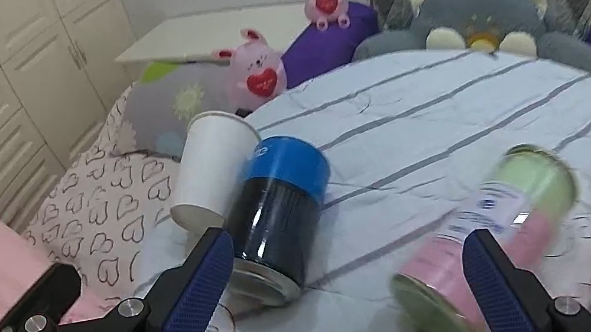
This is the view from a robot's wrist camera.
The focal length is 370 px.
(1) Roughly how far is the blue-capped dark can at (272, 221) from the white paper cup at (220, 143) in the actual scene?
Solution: about 96 millimetres
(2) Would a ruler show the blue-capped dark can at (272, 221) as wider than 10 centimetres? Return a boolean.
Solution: false
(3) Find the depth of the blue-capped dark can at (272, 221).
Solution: about 226 millimetres
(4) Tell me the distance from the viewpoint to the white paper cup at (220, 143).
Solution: about 288 millimetres
